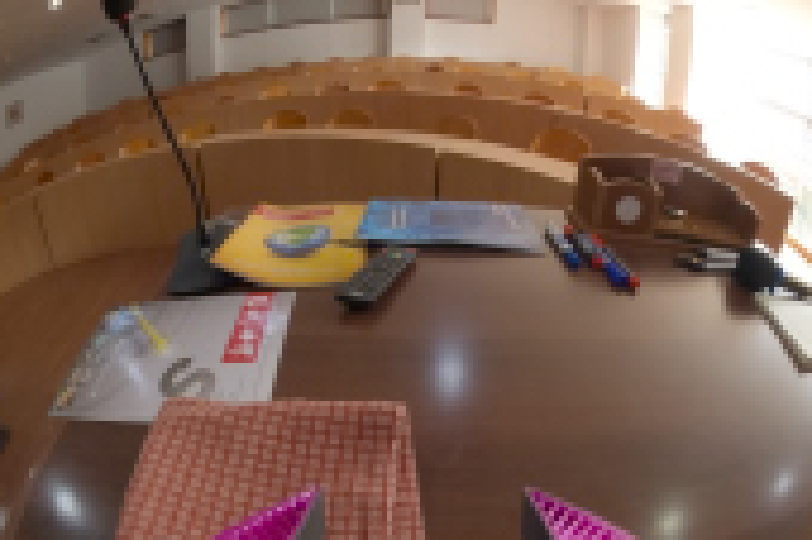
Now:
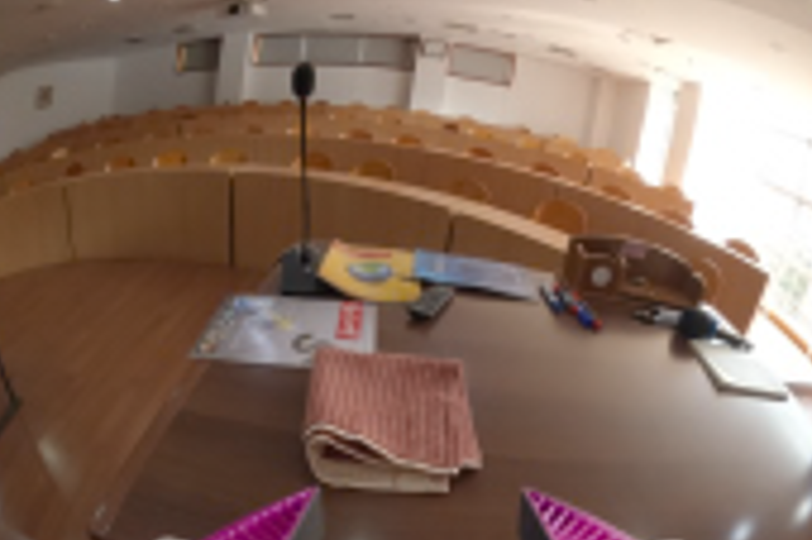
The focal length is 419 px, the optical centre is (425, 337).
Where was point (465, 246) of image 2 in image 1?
[454, 187]
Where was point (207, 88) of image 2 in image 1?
[179, 68]
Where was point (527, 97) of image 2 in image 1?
[512, 32]
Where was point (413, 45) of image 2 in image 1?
out of view
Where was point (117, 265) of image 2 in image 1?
[96, 264]
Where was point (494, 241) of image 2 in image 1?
[488, 178]
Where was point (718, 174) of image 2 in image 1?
[722, 96]
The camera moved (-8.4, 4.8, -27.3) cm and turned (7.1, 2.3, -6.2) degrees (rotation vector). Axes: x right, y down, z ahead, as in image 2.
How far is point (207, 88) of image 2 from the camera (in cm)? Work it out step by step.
Match in image 1: (179, 68)
Lens distortion: too large to triangulate
Depth ≈ 611.7 cm
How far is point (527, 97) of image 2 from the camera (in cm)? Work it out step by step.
Match in image 1: (512, 32)
Lens distortion: too large to triangulate
Depth ≈ 661.7 cm
